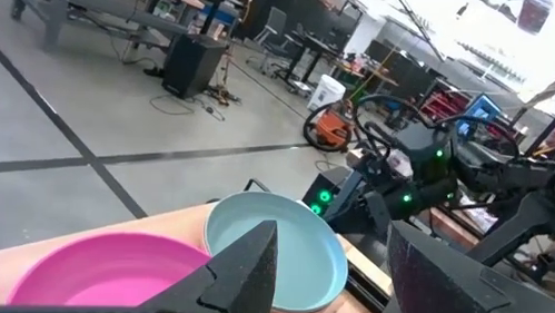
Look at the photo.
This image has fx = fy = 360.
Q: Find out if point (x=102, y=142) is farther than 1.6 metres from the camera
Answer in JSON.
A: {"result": true}
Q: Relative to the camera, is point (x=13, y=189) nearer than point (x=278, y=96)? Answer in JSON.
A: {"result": true}
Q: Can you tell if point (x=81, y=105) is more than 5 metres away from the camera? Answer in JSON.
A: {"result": false}
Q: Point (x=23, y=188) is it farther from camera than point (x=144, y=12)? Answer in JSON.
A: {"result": false}
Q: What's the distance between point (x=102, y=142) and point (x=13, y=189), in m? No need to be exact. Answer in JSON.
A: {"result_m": 0.7}
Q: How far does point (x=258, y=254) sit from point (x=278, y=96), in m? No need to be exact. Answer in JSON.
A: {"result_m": 5.4}
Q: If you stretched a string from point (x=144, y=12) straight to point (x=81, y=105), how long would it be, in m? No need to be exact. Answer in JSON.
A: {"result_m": 1.4}
